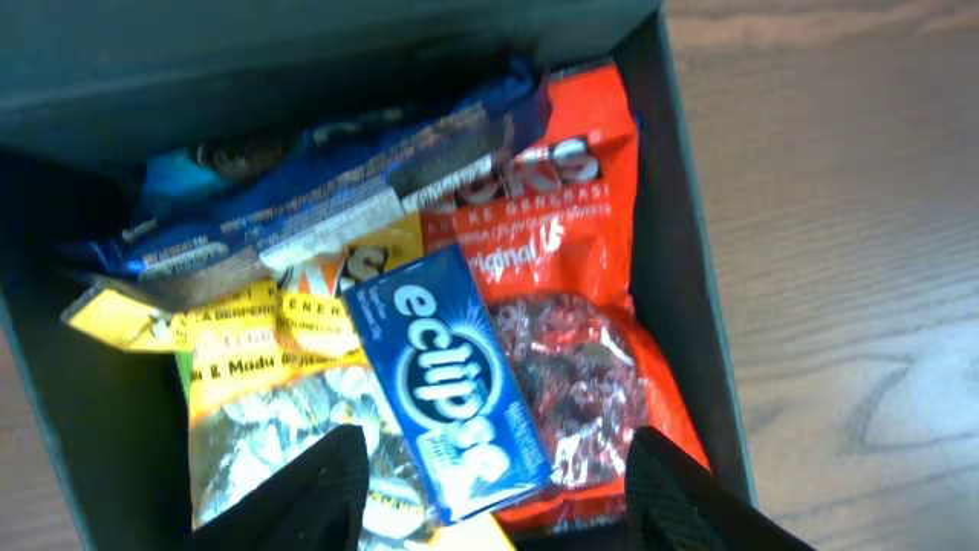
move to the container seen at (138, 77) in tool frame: left: 8.7cm, up: 6.3cm, forward: 6.0cm
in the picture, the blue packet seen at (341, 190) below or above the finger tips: above
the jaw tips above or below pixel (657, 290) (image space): below
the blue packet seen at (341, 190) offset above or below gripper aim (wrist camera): up: 3.3cm
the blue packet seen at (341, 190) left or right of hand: left
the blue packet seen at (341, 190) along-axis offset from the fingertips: 6.3cm
